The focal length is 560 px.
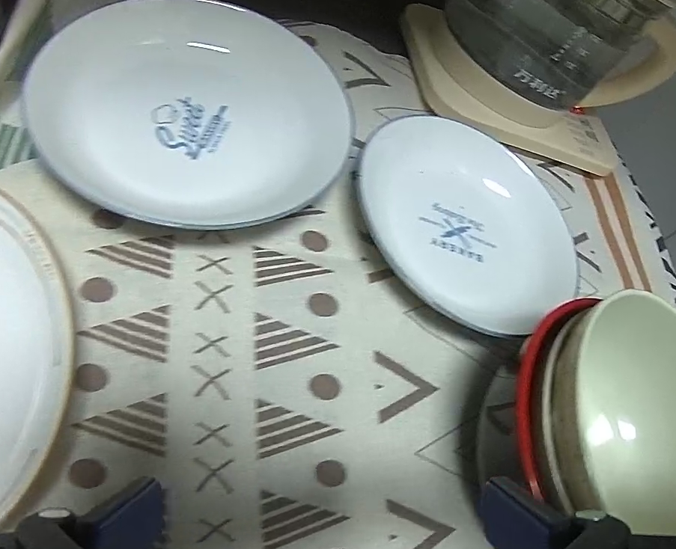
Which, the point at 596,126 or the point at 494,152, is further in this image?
the point at 596,126

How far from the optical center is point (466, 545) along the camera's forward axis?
0.276 m

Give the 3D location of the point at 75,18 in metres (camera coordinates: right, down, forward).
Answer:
(-0.179, -0.185, 0.330)

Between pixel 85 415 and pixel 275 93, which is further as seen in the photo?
pixel 275 93

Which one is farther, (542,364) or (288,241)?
(288,241)

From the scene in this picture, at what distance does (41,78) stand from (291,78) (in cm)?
16.2

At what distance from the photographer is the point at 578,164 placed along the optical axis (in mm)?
475

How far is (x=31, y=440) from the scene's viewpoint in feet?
0.650

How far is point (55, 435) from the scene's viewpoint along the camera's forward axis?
197 mm

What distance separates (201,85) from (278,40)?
0.201 feet

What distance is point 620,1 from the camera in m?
0.329

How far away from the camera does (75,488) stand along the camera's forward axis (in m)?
0.214

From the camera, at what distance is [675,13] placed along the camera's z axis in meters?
0.523

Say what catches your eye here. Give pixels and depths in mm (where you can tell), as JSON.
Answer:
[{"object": "pale green bowl", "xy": [638, 398]}, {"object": "smaller white plate", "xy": [469, 222], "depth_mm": 384}]

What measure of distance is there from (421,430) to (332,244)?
0.121 m

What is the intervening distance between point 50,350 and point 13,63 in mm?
184

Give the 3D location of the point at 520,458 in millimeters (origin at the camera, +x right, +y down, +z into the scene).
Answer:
(81, 79, 225)

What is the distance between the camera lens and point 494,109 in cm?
43.2
